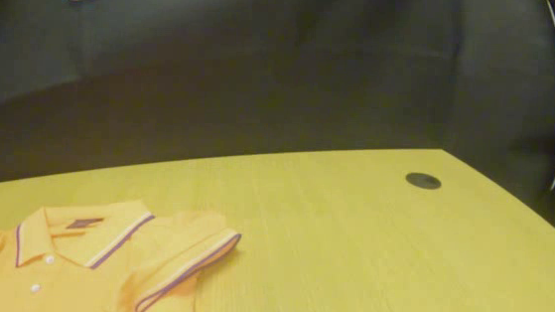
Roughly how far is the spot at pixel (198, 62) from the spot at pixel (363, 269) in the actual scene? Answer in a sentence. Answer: I get 40.1 cm.
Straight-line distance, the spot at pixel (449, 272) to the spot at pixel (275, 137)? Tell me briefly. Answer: Best guess: 36.4 cm.
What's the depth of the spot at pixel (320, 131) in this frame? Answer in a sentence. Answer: Its depth is about 54.4 cm.
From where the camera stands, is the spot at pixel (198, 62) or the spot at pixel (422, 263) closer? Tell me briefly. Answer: The spot at pixel (422, 263), by the look of it.
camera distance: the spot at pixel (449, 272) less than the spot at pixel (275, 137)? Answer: yes
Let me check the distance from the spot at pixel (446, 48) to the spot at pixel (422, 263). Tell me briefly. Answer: Somewhere around 46.3 cm.
